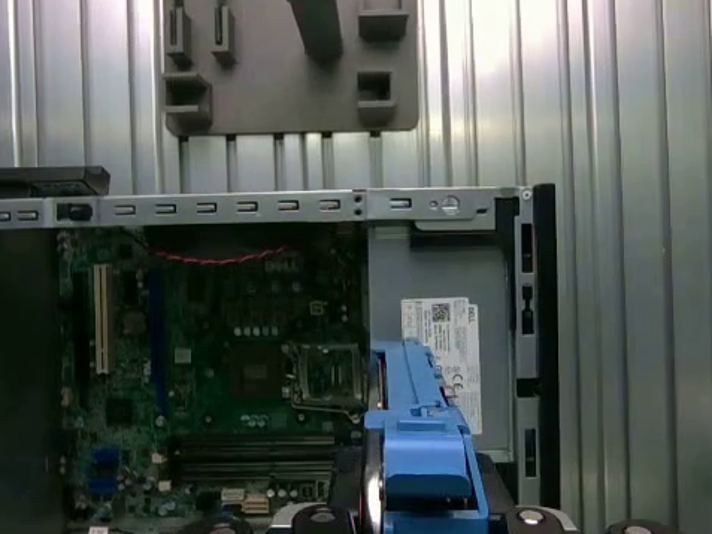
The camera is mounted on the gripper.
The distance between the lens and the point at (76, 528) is 19.3 inches.
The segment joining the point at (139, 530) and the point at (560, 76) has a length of 19.8 inches.
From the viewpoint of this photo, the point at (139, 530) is 18.9 inches away.
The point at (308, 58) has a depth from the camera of 18.9 inches.
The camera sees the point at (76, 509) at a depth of 19.2 inches.
